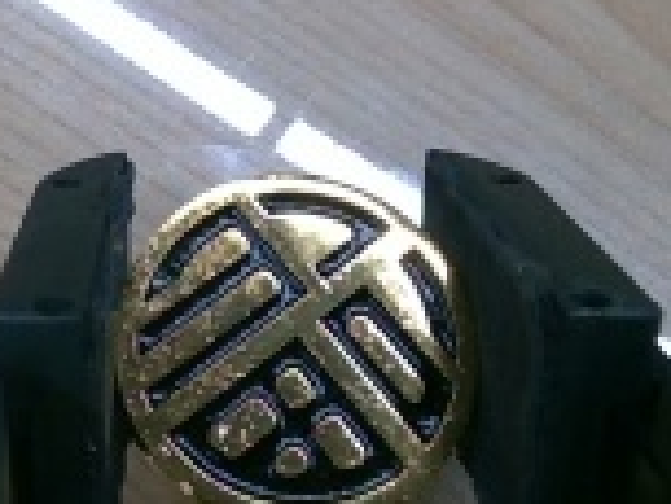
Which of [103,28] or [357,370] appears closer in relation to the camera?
[357,370]

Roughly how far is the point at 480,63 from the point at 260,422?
7.4 cm

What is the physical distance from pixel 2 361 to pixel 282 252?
2.4 centimetres

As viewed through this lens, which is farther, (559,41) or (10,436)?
(559,41)

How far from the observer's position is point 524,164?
0.13 meters

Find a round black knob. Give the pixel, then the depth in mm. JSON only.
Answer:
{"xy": [291, 357], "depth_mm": 77}

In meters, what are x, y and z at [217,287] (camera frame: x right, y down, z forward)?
(-0.010, 0.003, 0.078)

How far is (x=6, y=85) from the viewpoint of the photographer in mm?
120

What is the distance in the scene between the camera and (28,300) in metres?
0.07

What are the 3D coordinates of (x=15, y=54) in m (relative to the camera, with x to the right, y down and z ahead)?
(-0.043, -0.026, 0.122)

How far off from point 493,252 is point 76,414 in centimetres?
3.7

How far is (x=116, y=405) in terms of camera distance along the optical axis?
0.254ft

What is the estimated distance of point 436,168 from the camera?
3.91 inches

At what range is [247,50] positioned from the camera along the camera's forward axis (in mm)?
127

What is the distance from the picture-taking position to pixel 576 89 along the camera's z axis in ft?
0.44

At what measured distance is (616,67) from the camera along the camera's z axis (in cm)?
13.5

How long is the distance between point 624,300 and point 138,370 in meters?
0.04

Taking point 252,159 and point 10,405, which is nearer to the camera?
point 10,405
